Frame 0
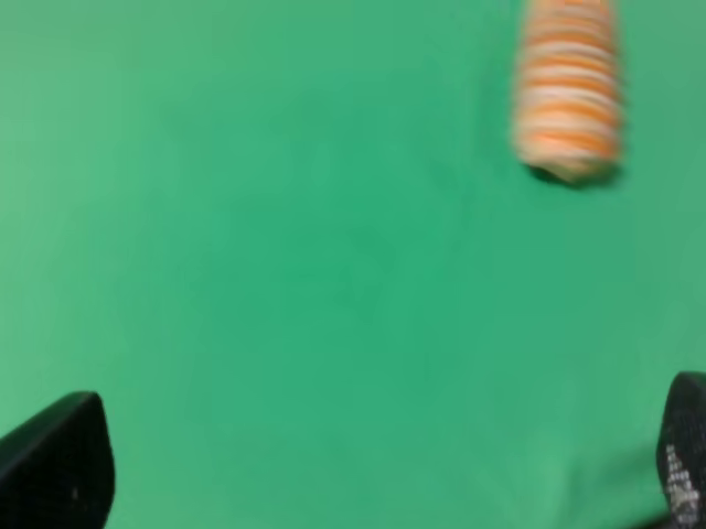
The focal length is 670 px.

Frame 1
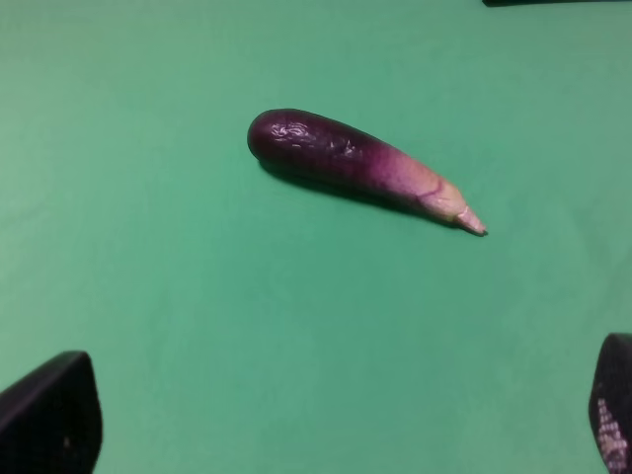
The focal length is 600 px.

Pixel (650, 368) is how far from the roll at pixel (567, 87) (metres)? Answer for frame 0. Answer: approximately 0.172 m
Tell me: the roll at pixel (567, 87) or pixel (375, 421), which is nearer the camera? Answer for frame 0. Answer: pixel (375, 421)
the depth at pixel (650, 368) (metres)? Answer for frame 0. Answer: approximately 0.373 m
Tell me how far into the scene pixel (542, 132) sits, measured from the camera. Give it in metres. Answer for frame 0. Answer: approximately 0.405 m
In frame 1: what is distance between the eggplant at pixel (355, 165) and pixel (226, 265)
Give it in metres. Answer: approximately 0.111 m
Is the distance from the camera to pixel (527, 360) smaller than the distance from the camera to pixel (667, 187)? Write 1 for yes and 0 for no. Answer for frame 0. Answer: 1
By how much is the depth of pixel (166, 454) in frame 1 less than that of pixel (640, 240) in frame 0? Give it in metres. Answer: 0.063 m
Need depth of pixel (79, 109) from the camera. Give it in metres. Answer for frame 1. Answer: approximately 0.493 m
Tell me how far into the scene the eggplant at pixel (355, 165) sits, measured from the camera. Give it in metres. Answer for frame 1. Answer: approximately 0.399 m
